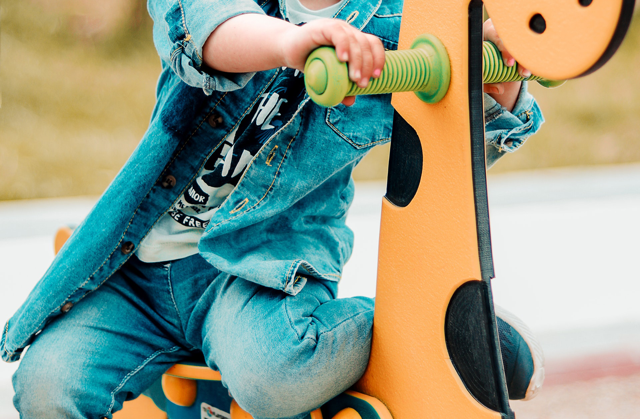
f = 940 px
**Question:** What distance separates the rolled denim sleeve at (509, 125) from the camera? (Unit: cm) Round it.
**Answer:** 107

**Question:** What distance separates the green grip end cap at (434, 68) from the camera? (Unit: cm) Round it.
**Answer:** 89

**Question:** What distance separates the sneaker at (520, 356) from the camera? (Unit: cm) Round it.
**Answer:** 105

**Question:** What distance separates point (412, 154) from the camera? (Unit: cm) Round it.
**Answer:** 96

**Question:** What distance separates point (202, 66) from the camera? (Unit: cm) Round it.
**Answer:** 101

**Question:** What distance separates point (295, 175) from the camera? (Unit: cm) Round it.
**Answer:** 116

